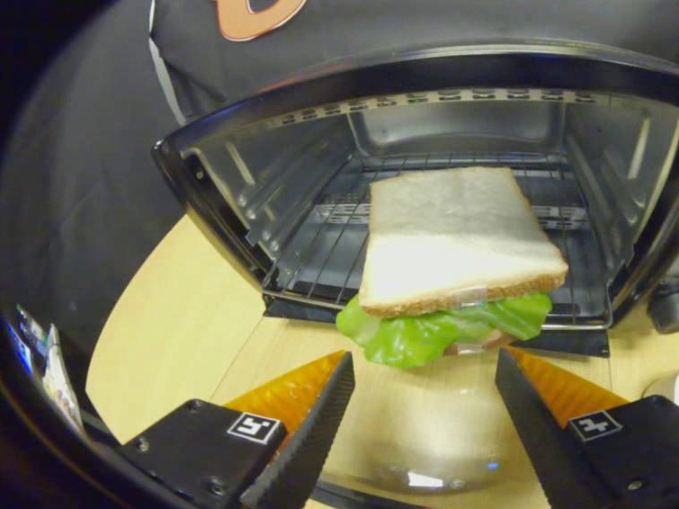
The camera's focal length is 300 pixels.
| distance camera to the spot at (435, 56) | 2.5 inches. |
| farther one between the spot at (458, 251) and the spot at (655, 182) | The spot at (458, 251). |
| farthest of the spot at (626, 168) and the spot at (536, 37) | The spot at (536, 37). |
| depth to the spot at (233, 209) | 7.6 inches. |
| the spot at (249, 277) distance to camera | 9.0 inches. |
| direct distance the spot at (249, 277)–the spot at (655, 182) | 10.6 inches. |
